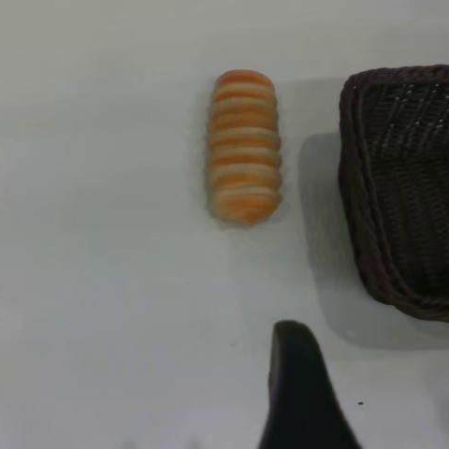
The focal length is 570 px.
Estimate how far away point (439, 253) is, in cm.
49.3
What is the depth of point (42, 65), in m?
0.557
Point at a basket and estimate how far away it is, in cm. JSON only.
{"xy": [406, 166], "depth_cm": 52.5}
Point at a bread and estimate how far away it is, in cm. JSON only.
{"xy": [244, 140], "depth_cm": 49.4}
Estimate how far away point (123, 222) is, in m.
0.499
